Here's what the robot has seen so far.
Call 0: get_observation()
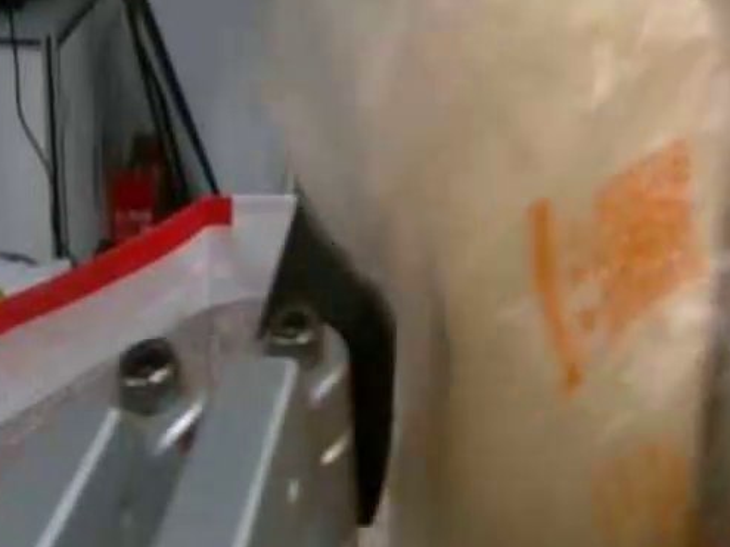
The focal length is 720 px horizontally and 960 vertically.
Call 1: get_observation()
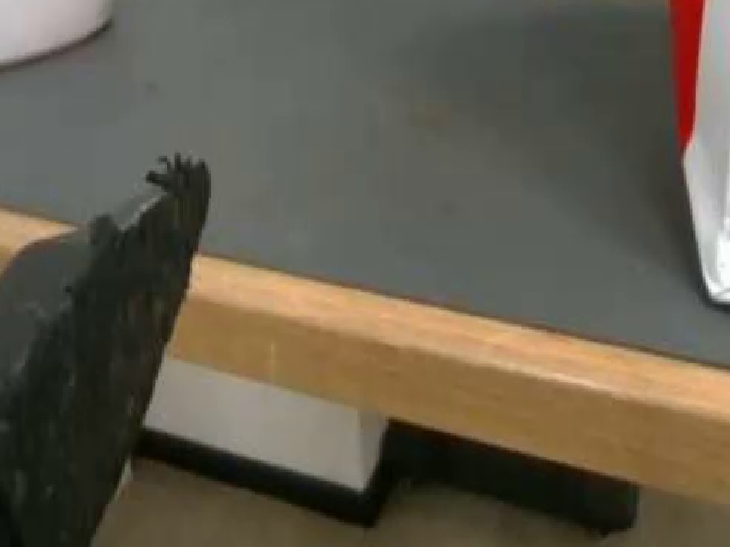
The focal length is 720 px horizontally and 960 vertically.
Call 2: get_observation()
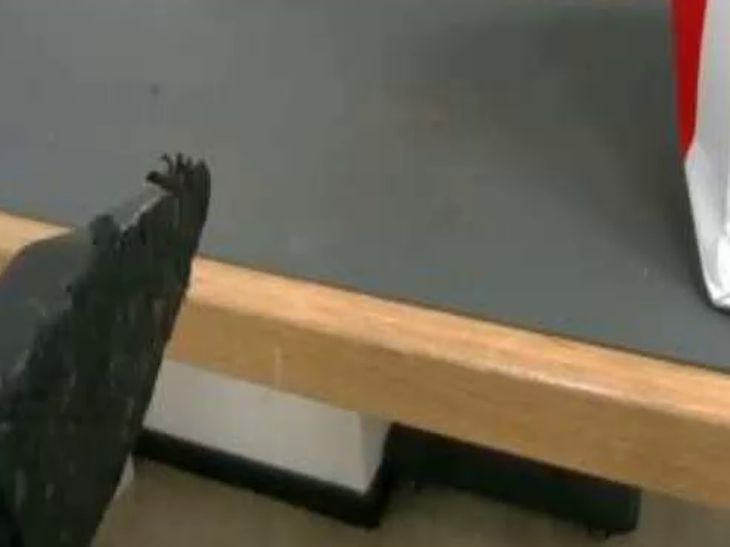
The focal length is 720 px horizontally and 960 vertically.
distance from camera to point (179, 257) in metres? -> Approx. 0.12 meters.
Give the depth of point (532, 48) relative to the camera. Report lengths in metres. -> Approx. 0.46 meters.
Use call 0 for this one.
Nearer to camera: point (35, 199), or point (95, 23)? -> Point (35, 199).
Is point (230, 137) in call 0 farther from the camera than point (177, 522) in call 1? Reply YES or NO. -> YES.
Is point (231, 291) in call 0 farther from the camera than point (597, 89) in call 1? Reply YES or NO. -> NO.
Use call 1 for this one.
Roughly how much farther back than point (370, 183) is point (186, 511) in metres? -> Approx. 1.02 meters.
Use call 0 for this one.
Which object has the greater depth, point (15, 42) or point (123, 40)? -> Point (123, 40).
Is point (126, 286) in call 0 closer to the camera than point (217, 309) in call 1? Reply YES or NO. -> YES.
